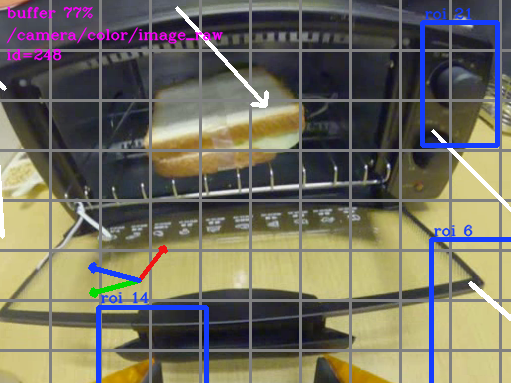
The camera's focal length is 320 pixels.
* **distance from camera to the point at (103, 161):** 27 centimeters
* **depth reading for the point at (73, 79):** 22 centimeters
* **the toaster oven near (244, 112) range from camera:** 20 centimeters
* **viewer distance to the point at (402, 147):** 24 centimeters
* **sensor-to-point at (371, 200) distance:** 29 centimeters
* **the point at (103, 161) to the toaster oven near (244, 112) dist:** 15 centimeters
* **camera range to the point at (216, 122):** 19 centimeters
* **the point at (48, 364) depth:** 17 centimeters
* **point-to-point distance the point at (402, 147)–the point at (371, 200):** 7 centimeters
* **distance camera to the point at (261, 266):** 25 centimeters
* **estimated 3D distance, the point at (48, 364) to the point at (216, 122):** 23 centimeters
